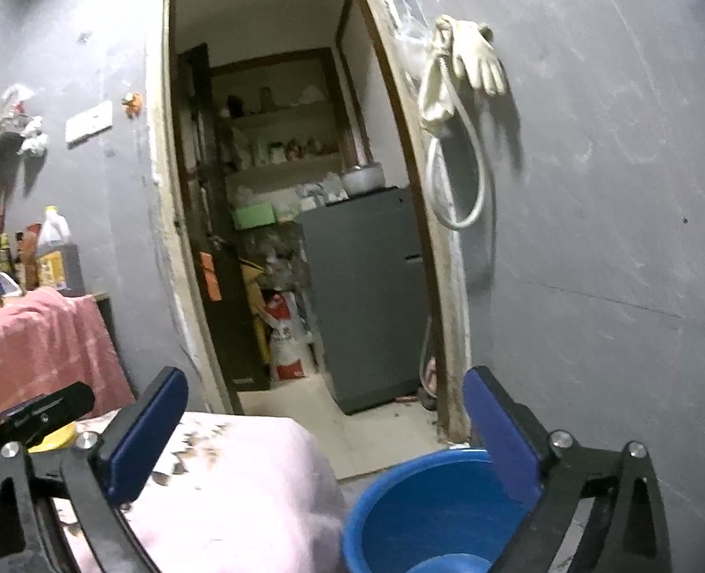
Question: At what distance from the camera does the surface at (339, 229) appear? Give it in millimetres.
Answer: around 1164 mm

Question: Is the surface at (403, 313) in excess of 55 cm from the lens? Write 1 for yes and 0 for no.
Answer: 1

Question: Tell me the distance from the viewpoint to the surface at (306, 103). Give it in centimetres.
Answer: around 187.7 cm

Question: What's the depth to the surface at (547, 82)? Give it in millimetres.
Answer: around 450 mm

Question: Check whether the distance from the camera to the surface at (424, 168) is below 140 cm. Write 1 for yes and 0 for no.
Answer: 1

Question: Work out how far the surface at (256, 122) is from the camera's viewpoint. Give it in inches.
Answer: around 74.2 in

